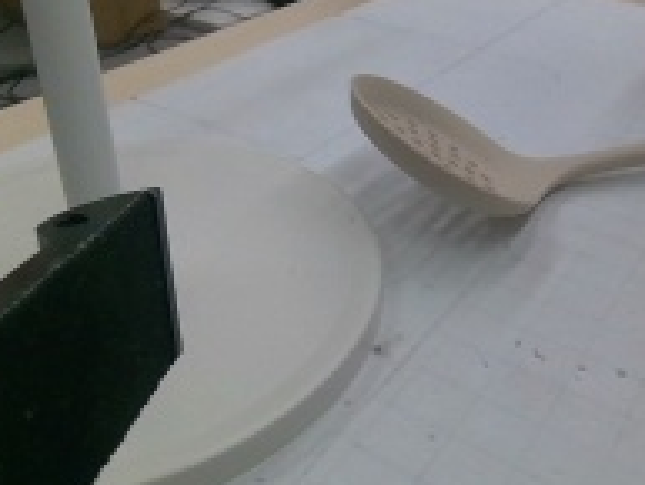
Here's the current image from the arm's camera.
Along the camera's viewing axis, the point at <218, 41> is 0.534 m out.
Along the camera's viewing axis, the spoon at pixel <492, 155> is 0.343 m out.
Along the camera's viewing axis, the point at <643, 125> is 0.411 m out.
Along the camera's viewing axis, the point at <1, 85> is 2.018 m out.
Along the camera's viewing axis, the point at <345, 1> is 0.618 m out.
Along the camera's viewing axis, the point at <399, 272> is 0.308 m out.
